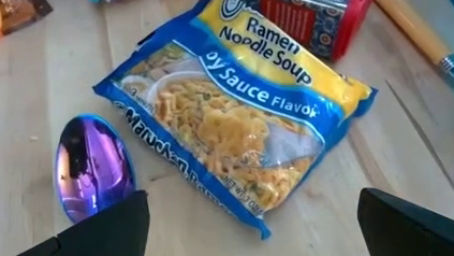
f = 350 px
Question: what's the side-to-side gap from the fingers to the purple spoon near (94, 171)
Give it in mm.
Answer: Left: 82 mm

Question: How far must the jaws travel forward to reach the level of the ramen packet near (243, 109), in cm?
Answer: 8.7 cm

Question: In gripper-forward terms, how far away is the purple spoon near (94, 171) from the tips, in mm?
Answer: 72 mm

